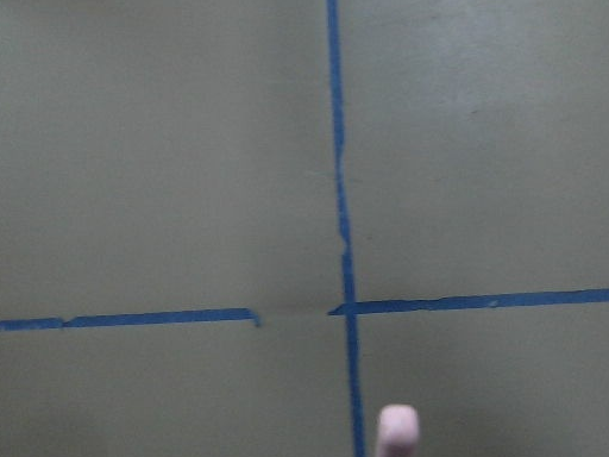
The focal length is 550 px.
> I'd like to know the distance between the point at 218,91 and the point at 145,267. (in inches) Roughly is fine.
7 inches
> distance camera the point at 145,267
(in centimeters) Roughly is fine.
50 centimeters
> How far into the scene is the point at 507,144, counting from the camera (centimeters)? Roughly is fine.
44 centimeters
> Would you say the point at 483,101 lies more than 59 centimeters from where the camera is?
No
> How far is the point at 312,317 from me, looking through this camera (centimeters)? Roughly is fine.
46 centimeters
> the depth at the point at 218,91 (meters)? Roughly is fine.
0.51 meters
